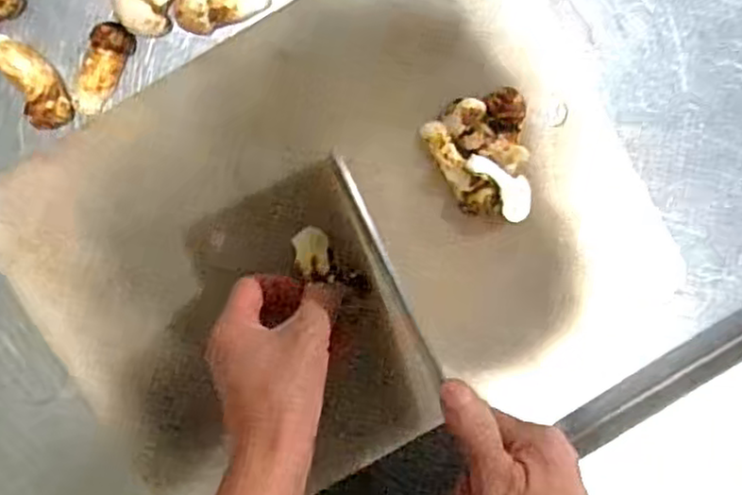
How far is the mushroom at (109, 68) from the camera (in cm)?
42.7
